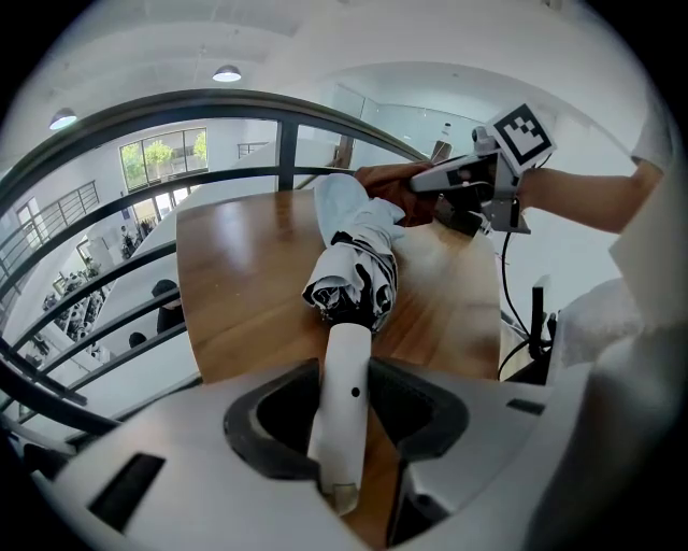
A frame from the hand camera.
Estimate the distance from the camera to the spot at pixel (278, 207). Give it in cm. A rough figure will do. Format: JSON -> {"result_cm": 35}
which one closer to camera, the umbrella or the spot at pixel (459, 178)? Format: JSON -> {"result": "umbrella"}
